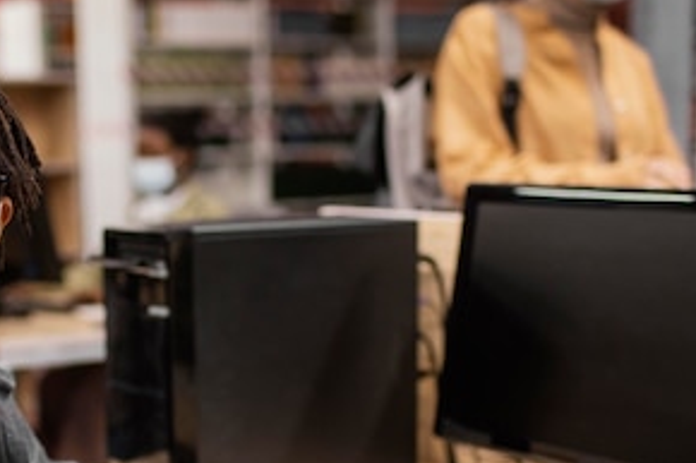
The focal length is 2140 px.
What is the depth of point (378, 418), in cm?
256.0
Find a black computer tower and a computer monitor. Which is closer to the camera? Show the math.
Black computer tower: pixel (260, 358), depth ≈ 245.4 cm
Computer monitor: pixel (644, 356), depth ≈ 217.1 cm
Depths: 217.1 < 245.4
Closer to the camera: computer monitor
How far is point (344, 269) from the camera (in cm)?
250.8
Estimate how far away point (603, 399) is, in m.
2.214
